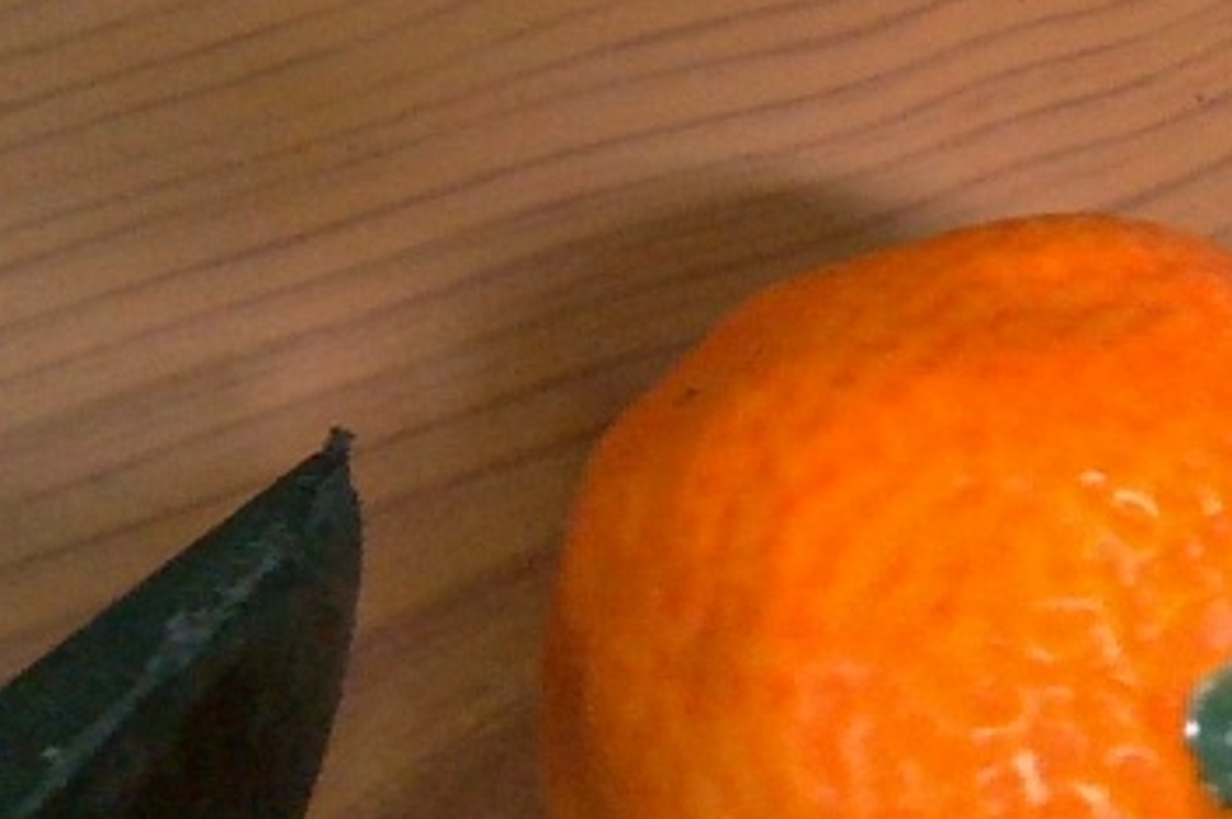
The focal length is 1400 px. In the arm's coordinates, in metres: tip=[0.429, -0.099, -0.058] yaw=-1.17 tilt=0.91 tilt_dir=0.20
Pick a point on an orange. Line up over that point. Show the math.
Orange: at (1037, 659)
Where the gripper would land: (935, 512)
Offset right in the picture ≈ -0.003 m
Offset up in the picture ≈ -0.012 m
Picture right, in the arm's axes = (cos(yaw), sin(yaw)) = (cos(-1.17), sin(-1.17)) = (0.390, -0.921)
Picture up, in the arm's axes = (-sin(yaw), cos(yaw)) = (0.921, 0.390)
Move = offset right × picture right + offset up × picture up = -0.003 × (0.390, -0.921) + (-0.012) × (0.921, 0.390) = (-0.012, -0.002) m
Target = tip + move = (0.429, -0.099) + (-0.012, -0.002) = (0.417, -0.101) m
Length of the move = √((-0.012)² + (-0.002)²) = 0.012 m
Lined up before moving (within 0.02 m)? 0.012 < 0.02, so yes
